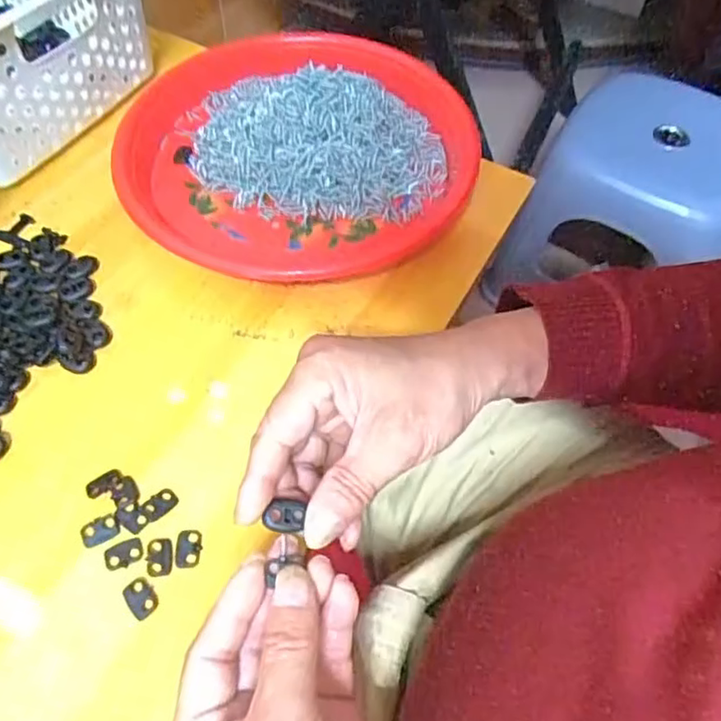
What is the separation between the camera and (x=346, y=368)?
0.282 metres

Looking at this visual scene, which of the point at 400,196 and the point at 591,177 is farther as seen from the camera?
the point at 591,177

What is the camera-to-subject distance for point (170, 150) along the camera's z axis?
0.465 metres

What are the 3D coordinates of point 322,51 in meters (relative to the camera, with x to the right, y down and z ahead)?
(-0.031, -0.251, 0.495)

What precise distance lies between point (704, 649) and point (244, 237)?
13.28 inches

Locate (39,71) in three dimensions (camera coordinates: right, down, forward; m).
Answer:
(-0.212, -0.191, 0.402)

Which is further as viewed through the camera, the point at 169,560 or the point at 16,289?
the point at 16,289

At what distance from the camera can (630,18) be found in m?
1.417

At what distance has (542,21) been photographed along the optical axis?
4.291ft

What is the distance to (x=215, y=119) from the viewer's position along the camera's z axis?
0.465 metres

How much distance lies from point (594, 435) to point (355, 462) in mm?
192

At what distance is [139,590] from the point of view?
1.018 ft

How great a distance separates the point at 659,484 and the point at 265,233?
0.283 m

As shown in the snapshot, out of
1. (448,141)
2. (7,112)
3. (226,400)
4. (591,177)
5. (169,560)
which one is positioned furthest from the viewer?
(591,177)

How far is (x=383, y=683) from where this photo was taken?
32.6 centimetres

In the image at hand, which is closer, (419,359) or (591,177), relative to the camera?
(419,359)

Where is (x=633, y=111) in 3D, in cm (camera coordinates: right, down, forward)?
(37.2, -33.9, 83.5)

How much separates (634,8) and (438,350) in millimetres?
1533

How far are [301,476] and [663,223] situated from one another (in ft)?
2.198

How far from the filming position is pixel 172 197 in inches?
17.21

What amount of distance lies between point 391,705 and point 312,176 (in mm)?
326

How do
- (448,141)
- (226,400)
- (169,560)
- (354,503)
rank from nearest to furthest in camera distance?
(354,503), (169,560), (226,400), (448,141)

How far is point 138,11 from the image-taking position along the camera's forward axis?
1.459 feet
